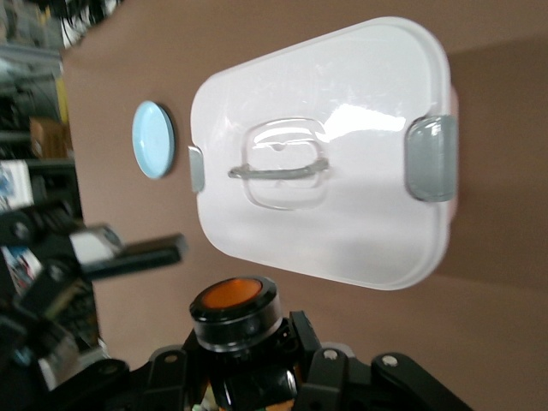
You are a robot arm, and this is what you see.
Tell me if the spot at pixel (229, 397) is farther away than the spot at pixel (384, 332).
No
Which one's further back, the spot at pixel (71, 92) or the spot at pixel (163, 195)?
The spot at pixel (71, 92)
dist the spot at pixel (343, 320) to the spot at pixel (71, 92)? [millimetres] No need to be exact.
Approx. 1240 mm
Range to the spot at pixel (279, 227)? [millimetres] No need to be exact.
Approx. 374 mm
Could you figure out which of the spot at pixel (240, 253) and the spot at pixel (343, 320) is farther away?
The spot at pixel (343, 320)
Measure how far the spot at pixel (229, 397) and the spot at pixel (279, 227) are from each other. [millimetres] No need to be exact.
Approx. 262 mm
